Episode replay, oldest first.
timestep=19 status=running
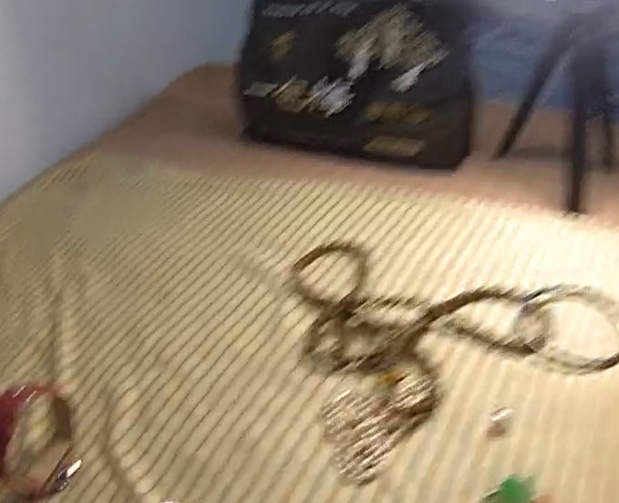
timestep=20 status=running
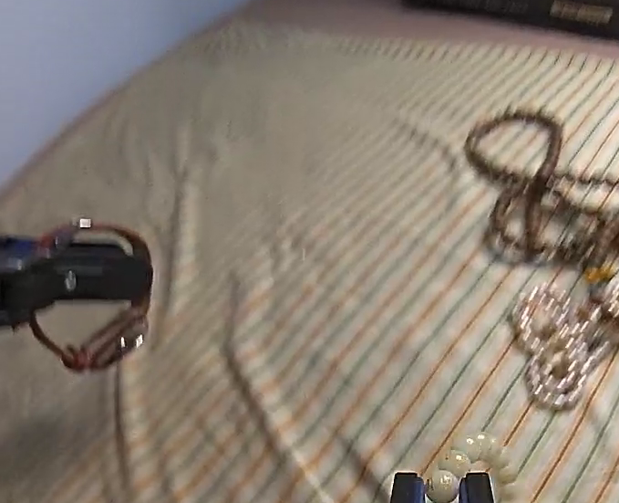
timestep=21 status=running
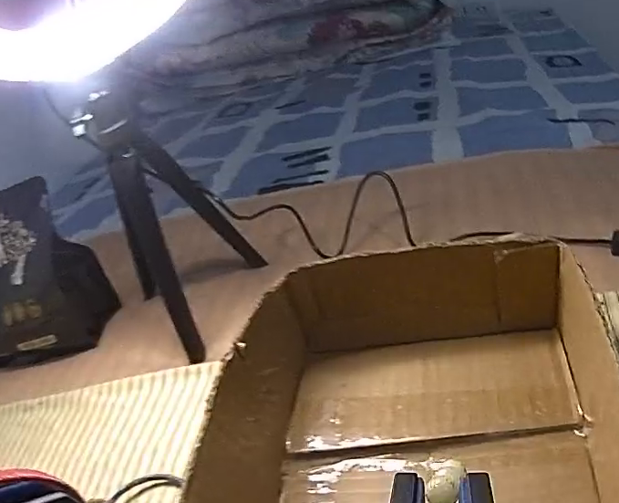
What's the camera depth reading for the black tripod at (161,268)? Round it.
40 cm

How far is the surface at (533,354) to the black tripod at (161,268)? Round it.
26 cm

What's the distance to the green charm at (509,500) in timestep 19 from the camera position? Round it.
22 cm

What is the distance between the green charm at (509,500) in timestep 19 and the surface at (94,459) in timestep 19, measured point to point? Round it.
21 cm

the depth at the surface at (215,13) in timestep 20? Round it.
61 cm

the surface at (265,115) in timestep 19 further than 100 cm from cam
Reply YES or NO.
NO

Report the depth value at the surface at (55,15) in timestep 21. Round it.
33 cm

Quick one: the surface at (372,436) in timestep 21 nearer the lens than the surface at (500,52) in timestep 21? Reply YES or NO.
YES

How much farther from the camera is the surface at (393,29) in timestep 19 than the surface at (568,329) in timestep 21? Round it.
21 cm

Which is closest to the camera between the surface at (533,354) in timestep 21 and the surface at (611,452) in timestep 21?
the surface at (611,452) in timestep 21

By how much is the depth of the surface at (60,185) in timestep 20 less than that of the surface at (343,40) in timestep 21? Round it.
65 cm

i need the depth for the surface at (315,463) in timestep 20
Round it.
19 cm

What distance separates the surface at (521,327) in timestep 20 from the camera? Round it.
20 cm

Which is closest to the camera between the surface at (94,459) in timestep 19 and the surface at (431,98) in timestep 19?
the surface at (94,459) in timestep 19

